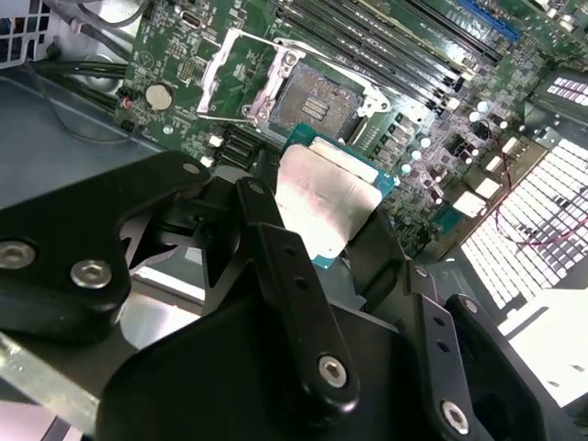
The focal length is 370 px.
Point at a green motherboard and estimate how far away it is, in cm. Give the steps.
Position in the image: (419, 84)
Edges: (123, 127), (518, 127)
Apparent size = 518 − 123 = 395 px
True size ≈ 32.3 cm
Depth = focal length × true size / apparent size = 370 × 32.3 / 395 = 30.3 cm
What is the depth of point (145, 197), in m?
0.088
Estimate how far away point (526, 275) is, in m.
0.234
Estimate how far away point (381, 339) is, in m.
0.089
